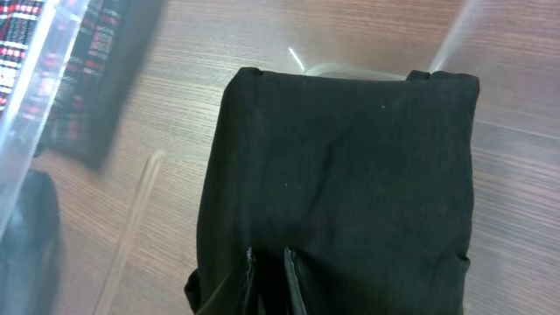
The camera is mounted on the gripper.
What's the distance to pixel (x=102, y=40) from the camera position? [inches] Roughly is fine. About 9 in from the camera.
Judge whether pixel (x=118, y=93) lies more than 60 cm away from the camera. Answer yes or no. No.
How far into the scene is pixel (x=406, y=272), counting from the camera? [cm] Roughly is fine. I'd say 11 cm.
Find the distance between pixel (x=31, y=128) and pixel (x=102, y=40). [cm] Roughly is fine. About 9 cm.
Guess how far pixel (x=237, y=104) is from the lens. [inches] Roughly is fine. That's 5 in.
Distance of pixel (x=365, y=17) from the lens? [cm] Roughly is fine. 18 cm from the camera.
